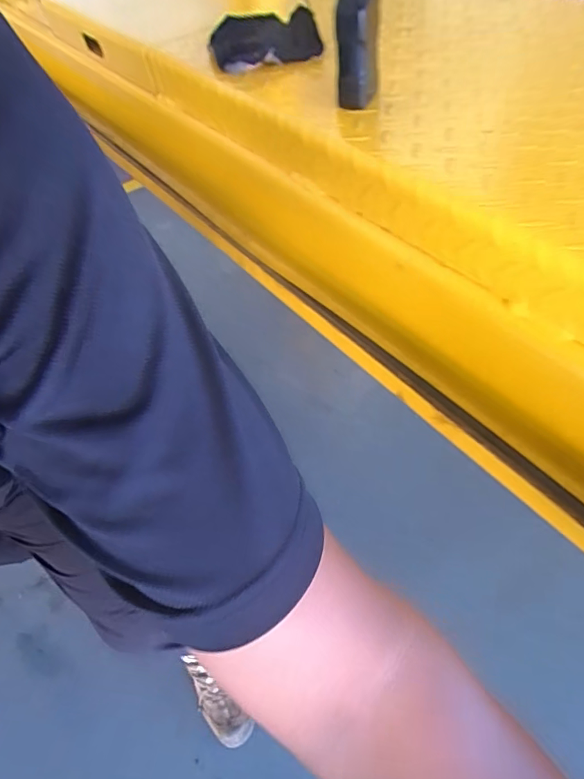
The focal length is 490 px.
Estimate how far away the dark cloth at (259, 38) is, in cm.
60.0
